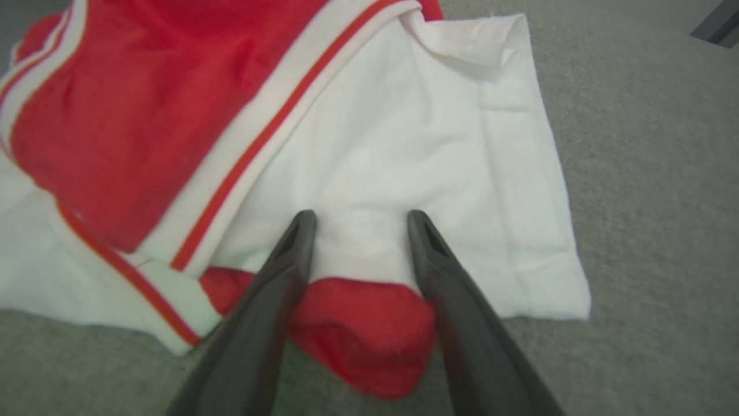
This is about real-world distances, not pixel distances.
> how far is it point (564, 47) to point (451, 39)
83 mm or so.
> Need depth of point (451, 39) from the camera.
About 125 mm from the camera.
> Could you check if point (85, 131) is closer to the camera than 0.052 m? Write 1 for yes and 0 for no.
0
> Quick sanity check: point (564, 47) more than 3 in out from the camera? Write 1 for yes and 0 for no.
1
